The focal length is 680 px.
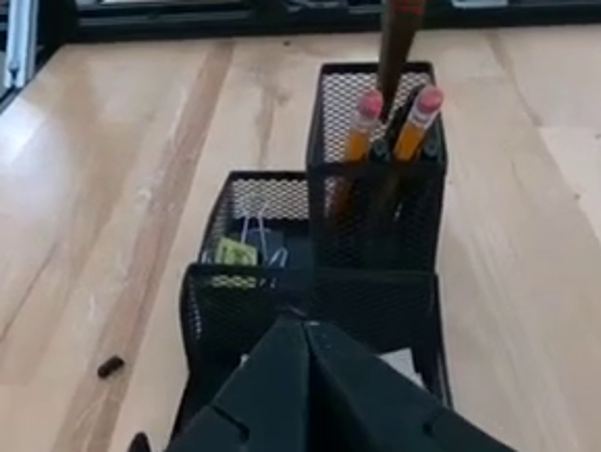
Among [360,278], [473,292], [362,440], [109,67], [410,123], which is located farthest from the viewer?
[109,67]

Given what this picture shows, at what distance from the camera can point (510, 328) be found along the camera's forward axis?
324 mm

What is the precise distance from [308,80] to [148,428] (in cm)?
36.4

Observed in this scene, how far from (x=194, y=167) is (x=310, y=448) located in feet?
1.225

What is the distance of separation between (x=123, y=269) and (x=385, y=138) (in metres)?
0.178

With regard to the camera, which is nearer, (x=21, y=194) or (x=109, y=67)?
(x=21, y=194)

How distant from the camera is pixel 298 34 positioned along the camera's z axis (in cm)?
65.8

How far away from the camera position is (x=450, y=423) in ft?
0.234

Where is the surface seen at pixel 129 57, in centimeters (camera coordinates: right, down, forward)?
(-16.3, -16.1, 63.0)

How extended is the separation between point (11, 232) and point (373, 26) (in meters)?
0.401

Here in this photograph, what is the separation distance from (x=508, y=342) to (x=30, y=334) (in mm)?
228

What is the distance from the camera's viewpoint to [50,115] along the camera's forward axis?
0.526m

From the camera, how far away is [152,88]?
0.563m

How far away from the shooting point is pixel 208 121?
51.0 cm

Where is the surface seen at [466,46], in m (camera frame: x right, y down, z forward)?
(0.145, -0.158, 0.615)

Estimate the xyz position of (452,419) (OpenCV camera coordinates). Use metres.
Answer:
(0.016, 0.020, 0.072)

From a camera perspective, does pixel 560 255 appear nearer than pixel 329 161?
No

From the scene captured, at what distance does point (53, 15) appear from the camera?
2.122 feet

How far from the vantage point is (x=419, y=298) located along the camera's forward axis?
0.906ft

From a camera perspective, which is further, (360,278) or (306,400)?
(360,278)

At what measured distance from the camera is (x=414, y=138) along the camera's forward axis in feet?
0.794

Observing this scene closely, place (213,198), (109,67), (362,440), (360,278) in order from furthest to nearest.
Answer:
(109,67), (213,198), (360,278), (362,440)

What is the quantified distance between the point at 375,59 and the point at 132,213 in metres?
0.291
